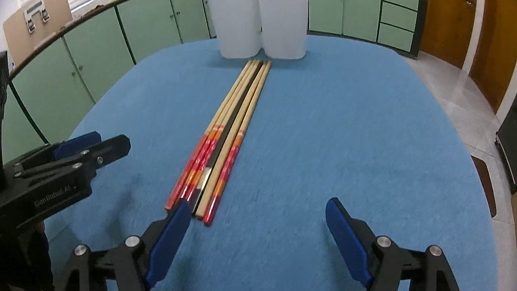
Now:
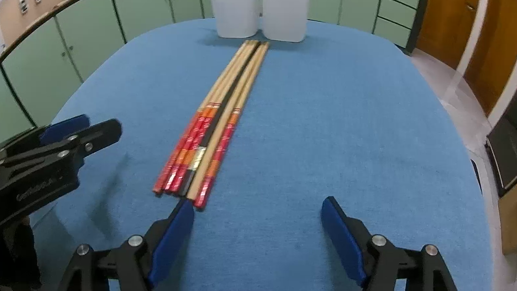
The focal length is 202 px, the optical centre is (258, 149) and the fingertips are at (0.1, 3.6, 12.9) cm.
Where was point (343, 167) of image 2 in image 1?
[335, 181]
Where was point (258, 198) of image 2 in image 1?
[260, 214]
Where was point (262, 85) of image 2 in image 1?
[264, 106]
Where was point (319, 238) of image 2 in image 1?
[317, 248]
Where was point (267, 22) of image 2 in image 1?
[268, 42]
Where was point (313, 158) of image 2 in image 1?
[309, 175]
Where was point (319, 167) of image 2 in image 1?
[314, 182]
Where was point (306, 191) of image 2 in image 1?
[302, 206]
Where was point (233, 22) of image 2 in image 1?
[235, 43]
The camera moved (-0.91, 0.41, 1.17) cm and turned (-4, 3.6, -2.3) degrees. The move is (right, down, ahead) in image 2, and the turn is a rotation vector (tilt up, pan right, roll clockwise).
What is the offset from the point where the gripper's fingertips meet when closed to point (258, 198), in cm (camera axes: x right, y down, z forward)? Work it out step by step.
In image 1: (260, 214)
Lens distortion: small
With the camera's turn undone = (260, 214) rotated by (4, -3.6, 2.3) degrees = (245, 199)
Disparity in x = 245 − 258 = -13 px
Pixels from centre = 245 − 258 = -13 px
Depth = (focal length × move right − pixels from centre × move ahead) ÷ disparity = (202 × (-0.91) − (-13) × 1.17) ÷ (-13) = (-183.82 − (-15.21)) ÷ (-13) = -168.61 ÷ (-13) = 13.0 cm
Right of the camera = (x − centre x) × depth ÷ focal length = (258 − 258) × 13.0 ÷ 202 = 0.0 cm
Down from the camera = (y − centre y) × depth ÷ focal length = (198 − 149) × 13.0 ÷ 202 = 3.2 cm
Offset = (right, down, depth) − fingertips = (0.0, 3.2, 13.0) − (0.1, 3.6, 12.9) = (-0.1, -0.4, 0.1) cm
Between the fingers? yes
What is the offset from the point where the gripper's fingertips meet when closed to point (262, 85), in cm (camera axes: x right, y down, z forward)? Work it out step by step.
In image 1: (264, 106)
Lens distortion: too large to triangulate
Depth ≈ 20.1 cm
Right of the camera = (x − centre x) × depth ÷ focal length = (262 − 258) × 20.1 ÷ 202 = 0.4 cm
Down from the camera = (y − centre y) × depth ÷ focal length = (85 − 149) × 20.1 ÷ 202 = -6.4 cm
Offset = (right, down, depth) − fingertips = (0.4, -6.4, 20.1) − (0.1, 3.6, 12.9) = (0.3, -10.0, 7.2) cm
Between the fingers? no
